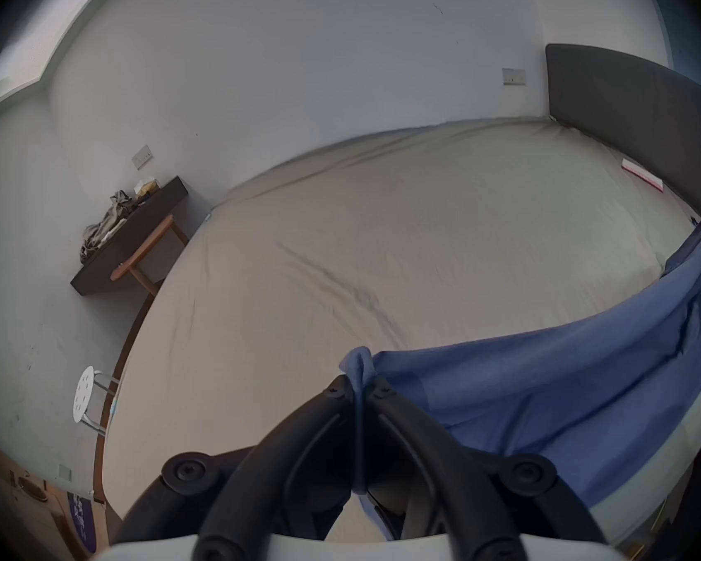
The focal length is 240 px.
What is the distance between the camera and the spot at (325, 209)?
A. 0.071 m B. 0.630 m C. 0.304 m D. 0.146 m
B.
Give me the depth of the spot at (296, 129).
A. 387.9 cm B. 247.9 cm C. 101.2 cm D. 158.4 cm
C.
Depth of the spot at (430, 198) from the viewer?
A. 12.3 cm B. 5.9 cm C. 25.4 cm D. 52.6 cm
D.
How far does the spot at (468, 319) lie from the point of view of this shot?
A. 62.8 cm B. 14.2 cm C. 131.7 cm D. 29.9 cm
D.
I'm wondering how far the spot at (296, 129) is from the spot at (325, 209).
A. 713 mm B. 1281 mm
A.
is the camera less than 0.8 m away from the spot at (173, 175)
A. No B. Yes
A.
